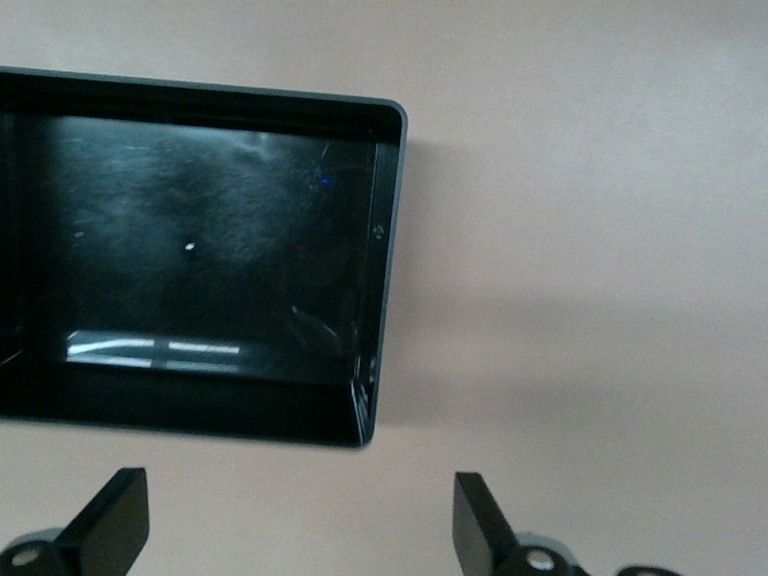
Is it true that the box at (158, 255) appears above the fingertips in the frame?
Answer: Yes.
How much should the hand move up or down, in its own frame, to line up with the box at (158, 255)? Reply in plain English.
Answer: The TCP, moving up or down in gripper coordinates to center on the box at (158, 255), needs to go 2.4 inches up.
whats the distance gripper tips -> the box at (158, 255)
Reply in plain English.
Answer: Distance from the claw tips to the box at (158, 255) is estimated at 13.3 inches.
